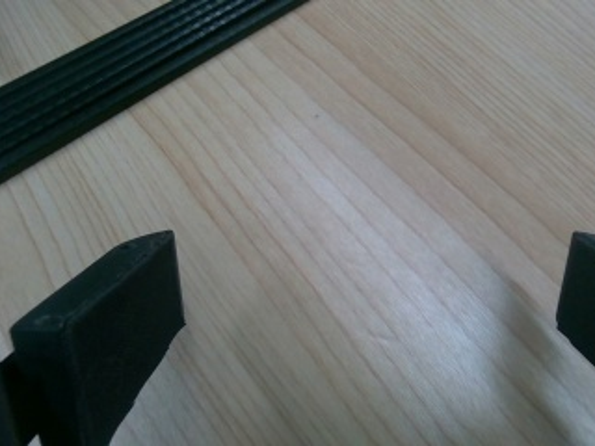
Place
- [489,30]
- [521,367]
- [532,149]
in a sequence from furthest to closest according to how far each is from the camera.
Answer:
1. [489,30]
2. [532,149]
3. [521,367]

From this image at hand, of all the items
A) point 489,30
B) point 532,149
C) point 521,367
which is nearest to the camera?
point 521,367

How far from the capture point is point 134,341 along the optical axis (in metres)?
0.071

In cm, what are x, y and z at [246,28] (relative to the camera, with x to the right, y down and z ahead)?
(-1.9, -7.5, 15.7)

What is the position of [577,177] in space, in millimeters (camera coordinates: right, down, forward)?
(86, -14, 116)

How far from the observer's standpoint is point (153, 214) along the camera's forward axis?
130 millimetres

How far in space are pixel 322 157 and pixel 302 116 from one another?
18mm

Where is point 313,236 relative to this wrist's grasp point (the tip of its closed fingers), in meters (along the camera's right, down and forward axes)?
(-0.014, -0.002, 0.009)

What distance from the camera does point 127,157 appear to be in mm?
141

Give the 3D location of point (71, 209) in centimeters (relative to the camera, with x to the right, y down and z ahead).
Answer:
(-7.2, -0.4, 13.5)

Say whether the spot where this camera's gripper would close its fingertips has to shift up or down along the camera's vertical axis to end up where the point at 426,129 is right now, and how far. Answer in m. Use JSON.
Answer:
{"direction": "up", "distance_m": 0.037}

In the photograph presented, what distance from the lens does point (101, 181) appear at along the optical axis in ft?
0.454

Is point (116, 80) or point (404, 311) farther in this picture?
point (116, 80)

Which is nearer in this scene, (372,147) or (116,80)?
(372,147)

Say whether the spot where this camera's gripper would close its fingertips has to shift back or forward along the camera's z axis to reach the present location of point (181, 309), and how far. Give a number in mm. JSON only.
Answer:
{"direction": "back", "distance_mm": 24}

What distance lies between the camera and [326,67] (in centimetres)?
14.7

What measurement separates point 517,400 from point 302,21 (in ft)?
0.484

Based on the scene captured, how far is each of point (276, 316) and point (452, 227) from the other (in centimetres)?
5.7

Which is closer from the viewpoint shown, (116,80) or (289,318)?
(289,318)

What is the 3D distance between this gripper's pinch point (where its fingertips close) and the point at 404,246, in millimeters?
13

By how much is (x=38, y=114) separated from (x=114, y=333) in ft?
0.386

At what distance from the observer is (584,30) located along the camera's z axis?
0.139 m

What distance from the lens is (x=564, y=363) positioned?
9.7cm

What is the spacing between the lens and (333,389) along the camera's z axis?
0.336 feet

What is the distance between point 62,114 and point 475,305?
14.9cm

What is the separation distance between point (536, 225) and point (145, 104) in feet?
0.447

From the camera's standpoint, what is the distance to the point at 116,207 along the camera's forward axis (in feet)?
0.438
